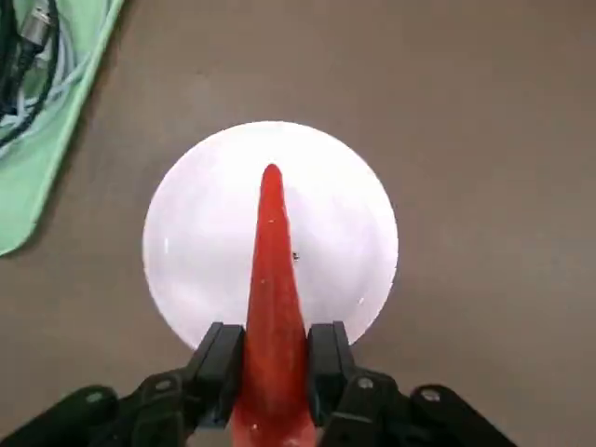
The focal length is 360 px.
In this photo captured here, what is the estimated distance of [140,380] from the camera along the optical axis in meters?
0.277

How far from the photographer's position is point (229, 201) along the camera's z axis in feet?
0.879

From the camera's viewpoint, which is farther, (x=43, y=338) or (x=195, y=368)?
(x=43, y=338)

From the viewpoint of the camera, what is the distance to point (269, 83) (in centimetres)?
27.1

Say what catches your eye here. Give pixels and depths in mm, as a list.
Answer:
- toy carrot [271,307]: 139 mm
- pink plate [349,223]: 276 mm

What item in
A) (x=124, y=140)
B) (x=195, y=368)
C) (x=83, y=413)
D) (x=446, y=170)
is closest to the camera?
(x=83, y=413)

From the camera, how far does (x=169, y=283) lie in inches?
10.32

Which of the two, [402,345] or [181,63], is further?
[402,345]

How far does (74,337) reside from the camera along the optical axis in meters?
0.271

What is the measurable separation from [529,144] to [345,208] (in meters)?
0.161

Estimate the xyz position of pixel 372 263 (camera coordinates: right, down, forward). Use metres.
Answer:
(0.055, 0.027, 0.277)

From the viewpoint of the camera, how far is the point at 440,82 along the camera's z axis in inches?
11.08

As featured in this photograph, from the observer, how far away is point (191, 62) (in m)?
0.266

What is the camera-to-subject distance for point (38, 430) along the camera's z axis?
0.081m

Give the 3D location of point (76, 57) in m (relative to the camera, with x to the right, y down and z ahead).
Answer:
(-0.161, -0.122, 0.257)

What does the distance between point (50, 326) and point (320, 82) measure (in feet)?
0.904

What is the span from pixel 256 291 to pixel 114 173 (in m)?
0.181

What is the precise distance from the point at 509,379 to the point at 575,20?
0.298 m
